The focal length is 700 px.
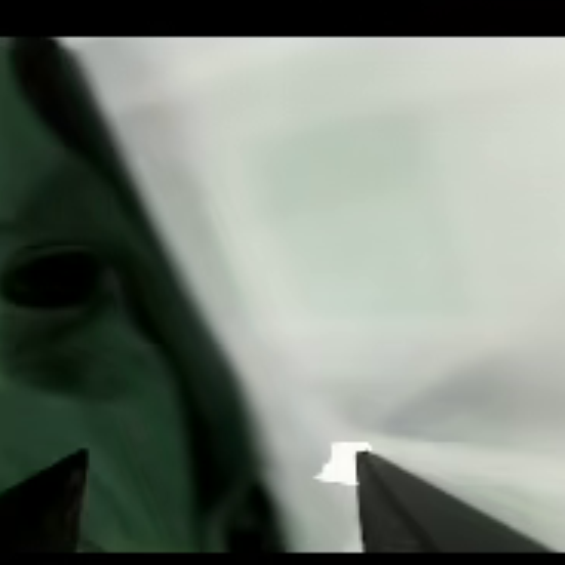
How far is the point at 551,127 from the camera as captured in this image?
123mm

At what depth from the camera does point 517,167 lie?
128 millimetres

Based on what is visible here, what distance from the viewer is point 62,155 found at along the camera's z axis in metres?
0.171

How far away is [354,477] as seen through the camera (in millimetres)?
185

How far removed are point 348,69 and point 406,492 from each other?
0.309ft

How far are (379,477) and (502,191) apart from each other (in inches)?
3.15

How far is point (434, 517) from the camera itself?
15.0 cm

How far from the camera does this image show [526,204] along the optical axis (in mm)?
130

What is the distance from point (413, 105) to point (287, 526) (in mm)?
132

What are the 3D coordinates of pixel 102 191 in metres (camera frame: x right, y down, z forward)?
(-0.045, -0.023, 0.174)

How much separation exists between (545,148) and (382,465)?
0.092 m

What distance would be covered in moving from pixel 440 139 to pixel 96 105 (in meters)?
0.083

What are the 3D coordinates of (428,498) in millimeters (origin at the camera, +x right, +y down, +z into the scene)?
(33, 49, 159)

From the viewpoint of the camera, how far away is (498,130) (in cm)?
12.7

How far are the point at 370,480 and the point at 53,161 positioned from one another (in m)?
0.114

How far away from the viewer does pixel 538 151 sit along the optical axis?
0.126m

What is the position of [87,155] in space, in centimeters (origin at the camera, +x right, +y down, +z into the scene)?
(-4.7, -3.1, 17.0)

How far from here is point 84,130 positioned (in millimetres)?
169
